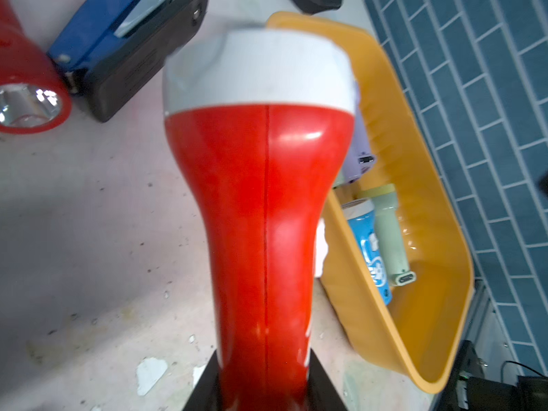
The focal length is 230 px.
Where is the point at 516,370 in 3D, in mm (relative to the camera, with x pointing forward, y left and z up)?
(560, -584, -371)

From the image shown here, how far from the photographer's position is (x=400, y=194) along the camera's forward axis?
14.76 inches

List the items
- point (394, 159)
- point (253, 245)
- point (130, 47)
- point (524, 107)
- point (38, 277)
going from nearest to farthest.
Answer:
point (253, 245) < point (38, 277) < point (130, 47) < point (394, 159) < point (524, 107)

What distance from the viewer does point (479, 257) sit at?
58.0cm

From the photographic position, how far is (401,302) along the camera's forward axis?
0.322 metres

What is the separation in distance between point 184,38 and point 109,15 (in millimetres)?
65

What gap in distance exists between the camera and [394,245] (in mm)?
285

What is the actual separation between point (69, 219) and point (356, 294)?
0.222m

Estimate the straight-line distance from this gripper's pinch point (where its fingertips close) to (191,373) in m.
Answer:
0.101

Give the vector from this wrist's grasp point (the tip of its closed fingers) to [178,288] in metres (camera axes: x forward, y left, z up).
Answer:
(0.074, 0.067, -0.002)

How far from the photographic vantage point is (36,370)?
0.369ft

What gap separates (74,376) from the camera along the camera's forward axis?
0.121 metres

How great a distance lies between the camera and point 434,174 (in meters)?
0.344

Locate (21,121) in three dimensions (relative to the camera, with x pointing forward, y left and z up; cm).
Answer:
(12.8, 14.5, 4.5)

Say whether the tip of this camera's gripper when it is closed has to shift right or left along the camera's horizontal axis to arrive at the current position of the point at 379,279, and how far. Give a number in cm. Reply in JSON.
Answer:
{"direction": "right", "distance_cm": 12.1}

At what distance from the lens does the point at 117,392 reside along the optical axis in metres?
0.129

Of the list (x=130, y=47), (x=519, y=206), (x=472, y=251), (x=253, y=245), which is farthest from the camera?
(x=472, y=251)

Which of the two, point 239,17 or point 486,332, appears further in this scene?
point 486,332

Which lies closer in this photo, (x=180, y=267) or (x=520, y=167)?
(x=180, y=267)

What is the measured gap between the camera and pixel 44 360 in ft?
0.379

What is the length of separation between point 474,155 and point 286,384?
2.203 feet

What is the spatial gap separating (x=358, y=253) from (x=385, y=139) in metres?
0.245

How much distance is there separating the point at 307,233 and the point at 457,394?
47.7cm

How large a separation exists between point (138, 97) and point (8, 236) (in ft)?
0.409

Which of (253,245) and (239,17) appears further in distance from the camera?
(239,17)

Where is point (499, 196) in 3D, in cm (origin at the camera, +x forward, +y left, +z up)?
(53.1, -49.2, 1.8)

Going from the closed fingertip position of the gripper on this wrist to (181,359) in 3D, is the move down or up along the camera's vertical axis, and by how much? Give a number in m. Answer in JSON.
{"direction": "down", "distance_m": 0.046}
